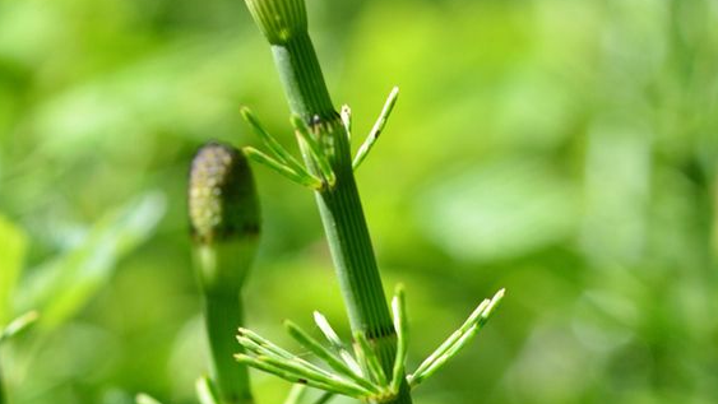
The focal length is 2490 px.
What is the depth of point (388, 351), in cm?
29.5
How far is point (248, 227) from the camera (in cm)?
32.4
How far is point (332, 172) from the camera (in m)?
0.292
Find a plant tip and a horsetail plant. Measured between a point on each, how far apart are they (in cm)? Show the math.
Plant tip: pixel (222, 216), depth ~ 32.3 cm
Horsetail plant: pixel (357, 272), depth ~ 29.2 cm
Gap in the image plane ~ 2.0 cm
Depth gap = 32.3 - 29.2 = 3.1 cm
Distance = sqrt(gap in the image plane**2 + depth gap**2) = sqrt(2.0**2 + 3.1**2) = 3.7 cm
